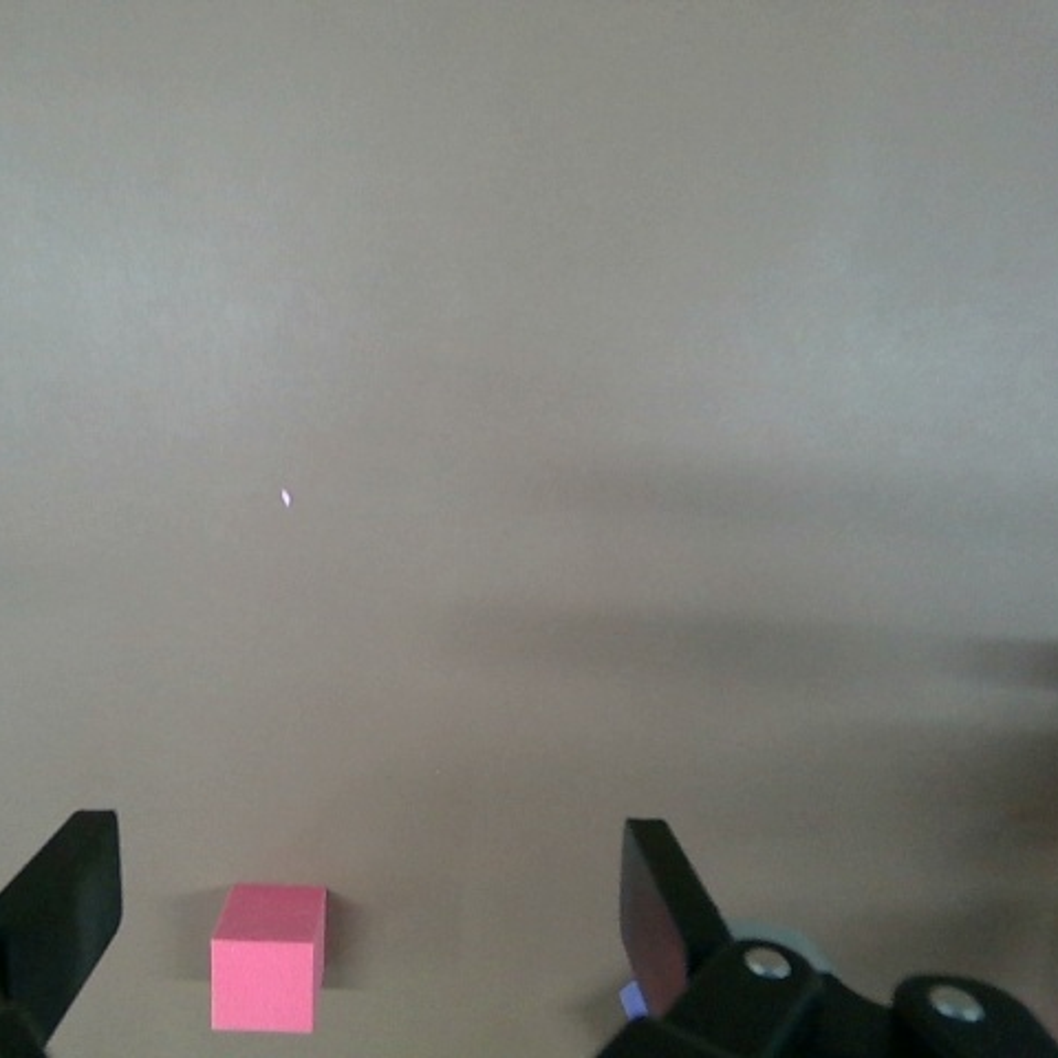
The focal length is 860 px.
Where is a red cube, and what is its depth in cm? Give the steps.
Position in the image: (267, 953)
Edges: (209, 956), (322, 961)
Span in pixels = sqrt((322 - 209)^2 + (961 - 956)^2) = 113 px
Real span ≈ 6.6 cm
Depth = focal length * real span / span in pixels = 860 * 6.6 / 113 = 50.2 cm
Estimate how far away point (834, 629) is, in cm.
52.5
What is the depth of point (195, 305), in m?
0.487
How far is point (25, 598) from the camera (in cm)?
51.6
